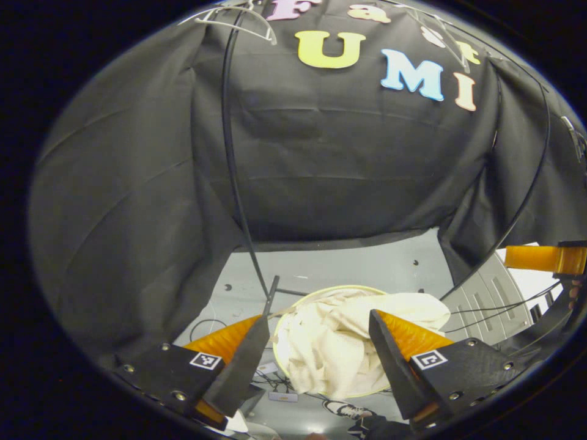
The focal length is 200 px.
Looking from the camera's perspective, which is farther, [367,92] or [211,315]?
[211,315]

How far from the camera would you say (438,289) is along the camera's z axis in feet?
3.062

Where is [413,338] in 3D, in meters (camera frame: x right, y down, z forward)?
(0.066, 0.078, 0.077)

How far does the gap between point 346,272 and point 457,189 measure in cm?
98.0

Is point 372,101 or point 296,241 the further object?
point 296,241

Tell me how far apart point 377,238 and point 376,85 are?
43.90 inches

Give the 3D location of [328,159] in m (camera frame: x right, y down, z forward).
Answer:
(0.160, -0.334, 0.890)

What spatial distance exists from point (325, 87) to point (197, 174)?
0.758 m

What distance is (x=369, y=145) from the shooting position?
826 millimetres

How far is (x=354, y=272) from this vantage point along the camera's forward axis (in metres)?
1.117

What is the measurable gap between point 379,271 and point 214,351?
1.220m

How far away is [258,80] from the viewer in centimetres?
63.2

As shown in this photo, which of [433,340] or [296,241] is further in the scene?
[296,241]

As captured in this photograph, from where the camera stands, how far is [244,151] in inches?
33.94

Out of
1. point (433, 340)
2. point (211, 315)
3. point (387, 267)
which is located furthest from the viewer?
point (387, 267)

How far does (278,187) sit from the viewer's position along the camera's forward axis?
3.264ft

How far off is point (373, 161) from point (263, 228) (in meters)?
0.773

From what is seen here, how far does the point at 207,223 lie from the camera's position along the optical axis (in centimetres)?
103.2

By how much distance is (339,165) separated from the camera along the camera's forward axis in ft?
2.993

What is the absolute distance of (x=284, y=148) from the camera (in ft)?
2.798

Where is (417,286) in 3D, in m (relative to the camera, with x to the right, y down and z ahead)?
(0.772, 0.479, 0.984)

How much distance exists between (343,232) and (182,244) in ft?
3.186

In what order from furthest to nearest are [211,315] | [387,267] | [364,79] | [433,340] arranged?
[387,267] → [211,315] → [364,79] → [433,340]
